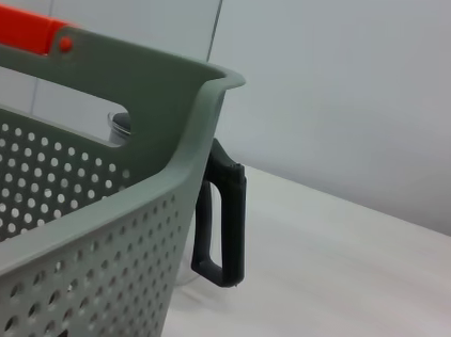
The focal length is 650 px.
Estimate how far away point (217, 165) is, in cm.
48.1
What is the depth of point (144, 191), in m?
0.240
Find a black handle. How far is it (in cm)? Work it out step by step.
Location: (223, 172)
Endpoints: (217, 285), (220, 145)
Apparent size = √((220 - 217)² + (285 - 145)²) = 140 px
True size ≈ 10.5 cm
Depth = focal length × true size / apparent size = 650 × 10.5 / 140 = 48.8 cm
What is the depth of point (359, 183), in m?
0.879
